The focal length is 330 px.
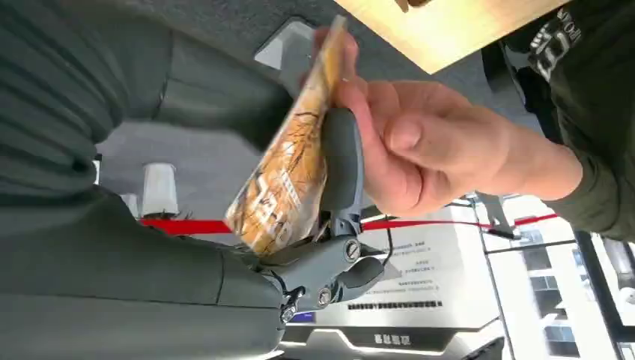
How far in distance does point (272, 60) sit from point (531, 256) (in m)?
5.152

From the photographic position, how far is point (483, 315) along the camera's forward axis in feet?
15.083

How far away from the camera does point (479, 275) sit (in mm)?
4898

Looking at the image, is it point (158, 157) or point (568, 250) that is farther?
point (568, 250)

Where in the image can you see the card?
(289, 160)

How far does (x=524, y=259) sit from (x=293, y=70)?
5.195m

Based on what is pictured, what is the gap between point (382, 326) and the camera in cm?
551.5

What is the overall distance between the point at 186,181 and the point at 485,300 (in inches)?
175.81

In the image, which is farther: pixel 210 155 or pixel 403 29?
pixel 210 155

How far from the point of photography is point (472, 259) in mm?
4925

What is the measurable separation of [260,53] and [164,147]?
1334mm

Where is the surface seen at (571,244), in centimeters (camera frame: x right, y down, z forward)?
(363.0, 89.9, 459.3)

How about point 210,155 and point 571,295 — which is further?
point 571,295

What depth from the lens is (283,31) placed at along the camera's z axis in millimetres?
1419

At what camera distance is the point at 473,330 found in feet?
14.630

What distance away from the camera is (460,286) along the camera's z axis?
4.679m

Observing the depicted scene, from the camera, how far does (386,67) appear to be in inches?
72.82

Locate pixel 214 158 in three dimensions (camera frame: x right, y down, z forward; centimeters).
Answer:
(-89.8, -20.3, 280.5)
